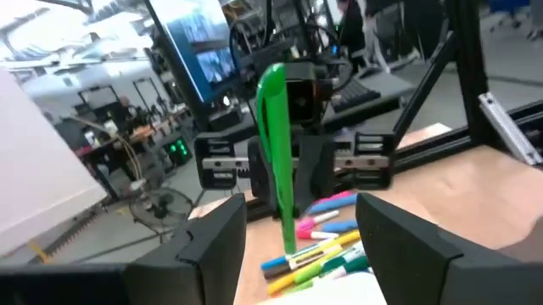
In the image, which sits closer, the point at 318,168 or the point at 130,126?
the point at 318,168

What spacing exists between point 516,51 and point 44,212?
15.038 feet

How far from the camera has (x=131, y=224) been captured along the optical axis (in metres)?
3.412

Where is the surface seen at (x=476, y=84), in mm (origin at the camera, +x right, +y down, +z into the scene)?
(381, -134, 512)

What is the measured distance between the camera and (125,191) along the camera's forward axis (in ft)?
13.427

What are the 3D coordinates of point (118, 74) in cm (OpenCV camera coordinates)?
(-270.8, -140.0, 475.1)

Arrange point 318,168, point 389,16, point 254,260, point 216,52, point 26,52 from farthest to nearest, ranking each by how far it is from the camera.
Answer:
point 26,52
point 389,16
point 216,52
point 254,260
point 318,168

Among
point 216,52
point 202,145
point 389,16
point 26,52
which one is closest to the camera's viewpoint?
point 202,145

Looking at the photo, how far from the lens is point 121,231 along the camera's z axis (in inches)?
130.83

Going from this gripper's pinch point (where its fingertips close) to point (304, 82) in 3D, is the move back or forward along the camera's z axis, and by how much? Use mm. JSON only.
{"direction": "forward", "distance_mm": 132}

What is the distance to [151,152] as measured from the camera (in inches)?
185.62

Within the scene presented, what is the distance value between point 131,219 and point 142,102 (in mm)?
2365

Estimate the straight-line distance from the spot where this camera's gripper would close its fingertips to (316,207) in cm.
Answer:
47.7

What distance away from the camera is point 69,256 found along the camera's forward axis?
327.9 centimetres

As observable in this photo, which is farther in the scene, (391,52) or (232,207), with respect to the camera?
(391,52)

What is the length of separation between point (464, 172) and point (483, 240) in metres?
0.176

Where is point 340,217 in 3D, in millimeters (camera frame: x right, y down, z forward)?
(128, 119, 525)

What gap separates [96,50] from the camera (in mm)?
4549

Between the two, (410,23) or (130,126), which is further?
(130,126)

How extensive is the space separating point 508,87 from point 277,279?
3206 mm

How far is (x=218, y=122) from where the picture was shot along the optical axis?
3.362 feet

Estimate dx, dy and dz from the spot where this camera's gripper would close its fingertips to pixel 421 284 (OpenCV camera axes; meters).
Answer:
(0.026, 0.013, -0.043)

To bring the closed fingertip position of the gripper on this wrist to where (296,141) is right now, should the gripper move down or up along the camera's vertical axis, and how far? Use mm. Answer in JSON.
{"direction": "up", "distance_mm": 32}

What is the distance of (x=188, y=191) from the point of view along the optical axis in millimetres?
3574

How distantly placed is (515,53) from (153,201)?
172.53 inches

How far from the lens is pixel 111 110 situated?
4610 mm

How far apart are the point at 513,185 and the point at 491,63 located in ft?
12.499
